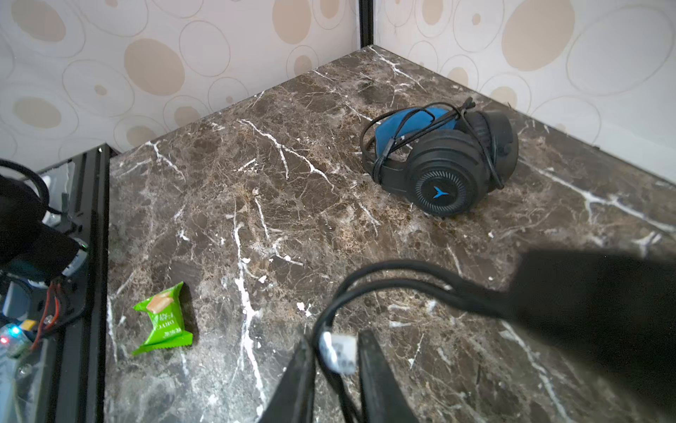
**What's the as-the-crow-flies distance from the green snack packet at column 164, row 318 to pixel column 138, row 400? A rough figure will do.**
8 centimetres

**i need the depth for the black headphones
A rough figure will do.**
26 centimetres

